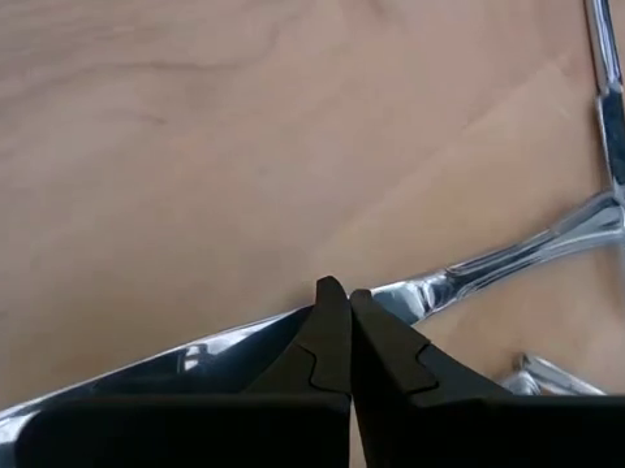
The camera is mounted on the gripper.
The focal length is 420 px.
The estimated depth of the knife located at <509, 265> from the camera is 15.1 centimeters.
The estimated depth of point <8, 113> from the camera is 8.3 centimeters.
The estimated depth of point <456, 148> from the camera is 14.7 centimeters.
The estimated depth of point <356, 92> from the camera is 12.8 centimeters.
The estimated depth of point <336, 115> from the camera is 12.4 centimeters.
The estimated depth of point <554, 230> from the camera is 16.7 centimeters.
